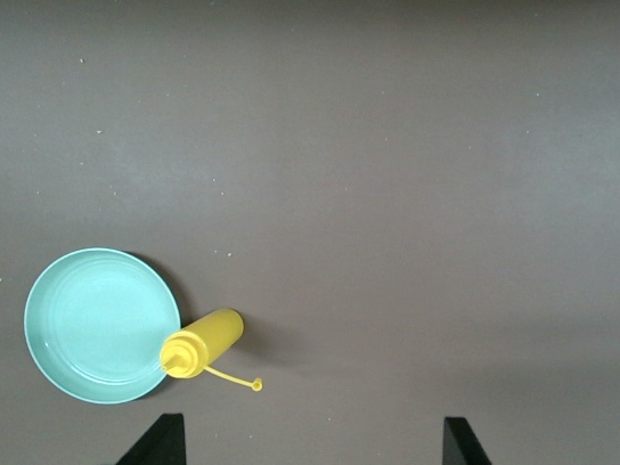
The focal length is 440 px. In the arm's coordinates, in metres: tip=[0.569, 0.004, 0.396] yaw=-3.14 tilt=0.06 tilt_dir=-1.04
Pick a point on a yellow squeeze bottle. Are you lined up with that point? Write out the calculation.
Yellow squeeze bottle: at (190, 349)
Spot straight below the gripper: (345, 294)
Error right in the picture ≈ -0.144 m
Error up in the picture ≈ -0.033 m
Picture right, in the arm's axes = (cos(yaw), sin(yaw)) = (cos(-3.14), sin(-3.14)) = (-1.000, -0.002)
Picture up, in the arm's axes = (-sin(yaw), cos(yaw)) = (0.002, -1.000)
Move = error right × picture right + error up × picture up = -0.144 × (-1.000, -0.002) + (-0.033) × (0.002, -1.000) = (0.144, 0.033) m
New position = tip + move = (0.569, 0.004) + (0.144, 0.033) = (0.713, 0.037) m
Distance to move = √(0.144² + 0.033²) = 0.148 m
Lined up (within 0.02 m)? 0.148 ≥ 0.02, so no
